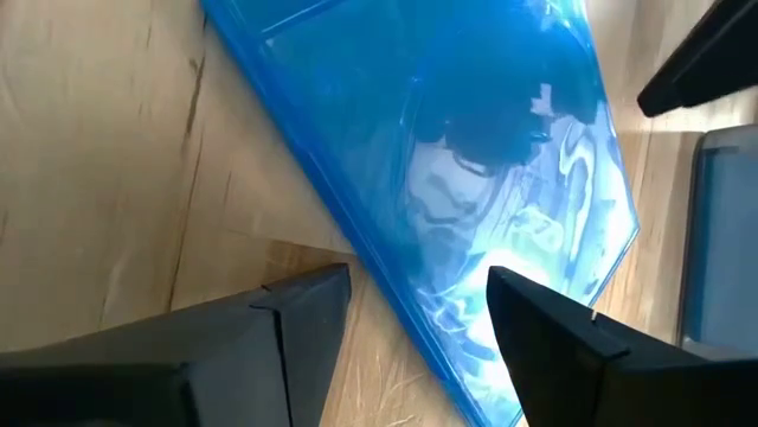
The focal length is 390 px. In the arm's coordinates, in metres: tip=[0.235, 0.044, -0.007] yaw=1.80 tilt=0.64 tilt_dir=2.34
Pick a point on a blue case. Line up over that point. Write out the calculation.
Blue case: pixel (432, 96)
Going straight down, the gripper lands at: (394, 271)
Error right in the picture ≈ 0.012 m
Error up in the picture ≈ 0.056 m
Picture right, in the arm's axes = (cos(yaw), sin(yaw)) = (cos(1.80), sin(1.80)) = (-0.227, 0.974)
Picture up, in the arm's axes = (-sin(yaw), cos(yaw)) = (-0.974, -0.227)
Move = error right · picture right + error up · picture up = 0.012 · (-0.227, 0.974) + 0.056 · (-0.974, -0.227) = (-0.057, -0.001) m
Goal = tip + move = (0.235, 0.044) + (-0.057, -0.001) = (0.178, 0.043) m
Distance to move = √((-0.057)² + (-0.001)²) = 0.057 m
Lined up before moving (within 0.02 m)? 0.057 ≥ 0.02, so no
